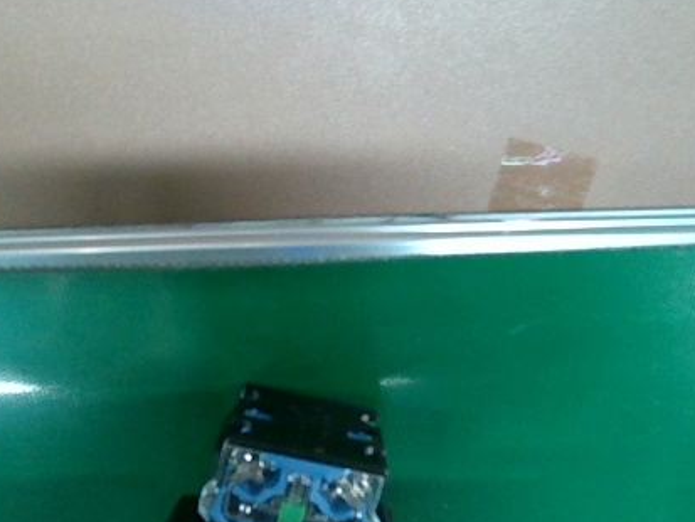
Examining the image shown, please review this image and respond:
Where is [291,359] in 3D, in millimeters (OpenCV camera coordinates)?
(-13, 23, 149)

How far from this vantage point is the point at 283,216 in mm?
205

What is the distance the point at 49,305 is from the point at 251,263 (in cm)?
4.6

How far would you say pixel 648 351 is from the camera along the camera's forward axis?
0.149 meters

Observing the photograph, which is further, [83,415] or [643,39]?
[643,39]

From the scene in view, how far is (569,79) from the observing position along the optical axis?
199mm

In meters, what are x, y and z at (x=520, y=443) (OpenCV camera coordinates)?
(0.042, 0.044, 0.157)

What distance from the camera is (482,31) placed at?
19.4 centimetres

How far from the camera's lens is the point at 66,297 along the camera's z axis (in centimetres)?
14.1

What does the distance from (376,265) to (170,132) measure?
0.089 m

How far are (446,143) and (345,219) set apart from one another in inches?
2.56

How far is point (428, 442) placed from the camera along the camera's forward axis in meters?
0.156

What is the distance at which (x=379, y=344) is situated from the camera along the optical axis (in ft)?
0.488

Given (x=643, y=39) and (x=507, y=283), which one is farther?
(x=643, y=39)

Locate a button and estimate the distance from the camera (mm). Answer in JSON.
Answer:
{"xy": [291, 507], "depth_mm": 125}

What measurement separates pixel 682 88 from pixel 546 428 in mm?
116

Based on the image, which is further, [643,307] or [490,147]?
[490,147]

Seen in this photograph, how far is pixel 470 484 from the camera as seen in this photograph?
0.523 feet
